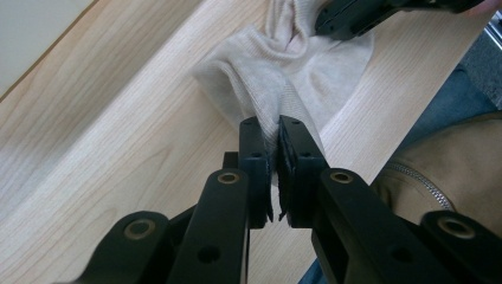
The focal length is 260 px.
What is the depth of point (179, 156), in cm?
16.1
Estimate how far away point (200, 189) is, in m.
0.16
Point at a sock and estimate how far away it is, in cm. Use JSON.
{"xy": [278, 76], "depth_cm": 12.7}
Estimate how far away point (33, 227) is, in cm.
14.7
